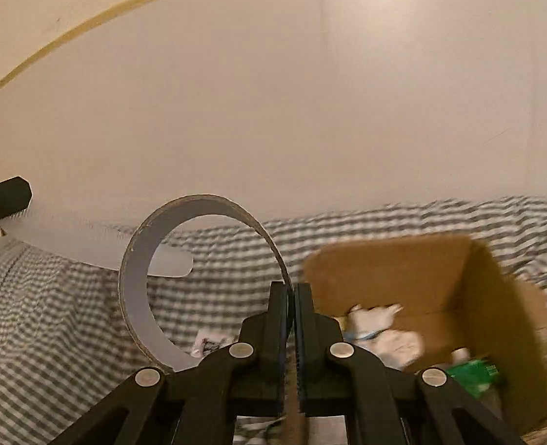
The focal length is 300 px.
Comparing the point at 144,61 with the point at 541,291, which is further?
the point at 144,61

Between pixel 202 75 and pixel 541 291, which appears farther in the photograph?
pixel 202 75

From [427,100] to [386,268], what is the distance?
277mm

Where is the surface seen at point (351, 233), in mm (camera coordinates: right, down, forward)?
(116, 17, 446)

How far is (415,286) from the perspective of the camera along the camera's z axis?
0.36 m

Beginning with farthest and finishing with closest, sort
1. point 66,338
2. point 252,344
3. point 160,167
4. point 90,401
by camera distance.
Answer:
point 160,167
point 66,338
point 90,401
point 252,344

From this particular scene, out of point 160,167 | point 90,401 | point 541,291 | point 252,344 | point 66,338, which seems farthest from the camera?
point 160,167

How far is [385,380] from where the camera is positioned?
69mm

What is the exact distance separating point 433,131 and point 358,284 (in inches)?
10.97

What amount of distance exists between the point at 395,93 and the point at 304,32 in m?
0.17

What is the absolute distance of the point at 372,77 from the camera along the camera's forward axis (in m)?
0.41

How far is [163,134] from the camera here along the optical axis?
20.31 inches

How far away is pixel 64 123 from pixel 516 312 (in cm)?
83.9

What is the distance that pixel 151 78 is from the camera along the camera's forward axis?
468 mm

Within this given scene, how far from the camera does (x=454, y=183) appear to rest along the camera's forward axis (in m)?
0.46

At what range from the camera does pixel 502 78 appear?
1.171 feet

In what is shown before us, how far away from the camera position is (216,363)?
7.8cm

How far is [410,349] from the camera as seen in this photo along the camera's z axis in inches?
13.11

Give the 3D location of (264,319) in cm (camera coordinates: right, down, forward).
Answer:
(-0.3, 3.2, 9.8)

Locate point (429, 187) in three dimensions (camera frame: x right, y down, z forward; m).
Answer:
(0.269, -0.059, 0.474)

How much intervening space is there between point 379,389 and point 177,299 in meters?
0.45

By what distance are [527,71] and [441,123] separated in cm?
21.2

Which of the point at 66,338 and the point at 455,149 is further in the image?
the point at 455,149
